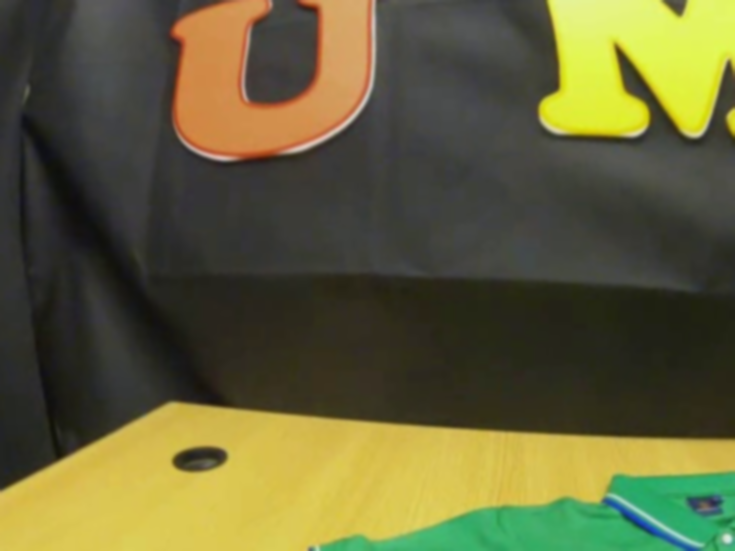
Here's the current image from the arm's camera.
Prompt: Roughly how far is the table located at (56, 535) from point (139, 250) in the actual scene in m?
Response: 0.390 metres

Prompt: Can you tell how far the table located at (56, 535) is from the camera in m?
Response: 0.248 metres

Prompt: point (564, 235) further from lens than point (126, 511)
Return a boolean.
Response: true

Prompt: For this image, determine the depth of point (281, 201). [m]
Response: 0.487 metres

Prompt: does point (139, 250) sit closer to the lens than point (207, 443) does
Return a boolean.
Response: false

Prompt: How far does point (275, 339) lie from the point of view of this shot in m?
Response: 0.502 metres

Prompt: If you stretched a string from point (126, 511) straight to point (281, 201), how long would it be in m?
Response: 0.364 metres

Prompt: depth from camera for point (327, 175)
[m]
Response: 0.472 metres

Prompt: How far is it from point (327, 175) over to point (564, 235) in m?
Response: 0.237 metres

